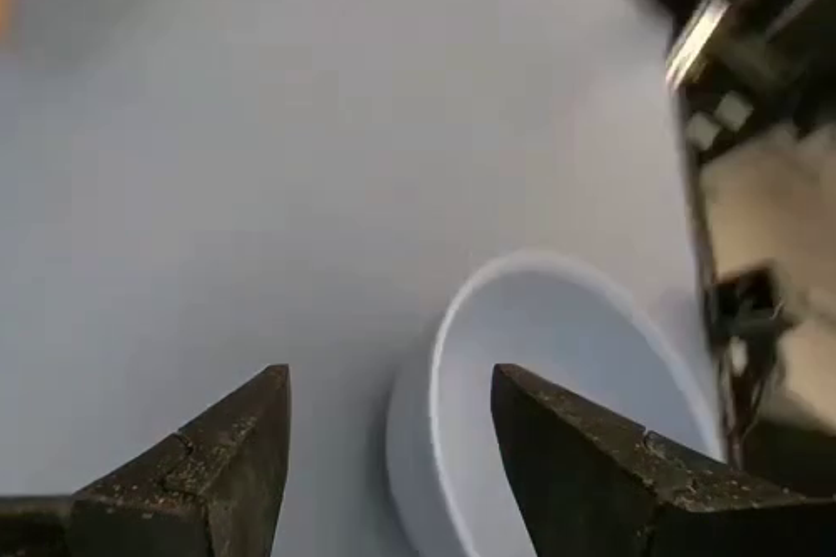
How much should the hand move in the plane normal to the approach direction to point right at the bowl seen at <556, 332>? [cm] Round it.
9 right; 5 down
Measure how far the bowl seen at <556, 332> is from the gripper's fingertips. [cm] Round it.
18
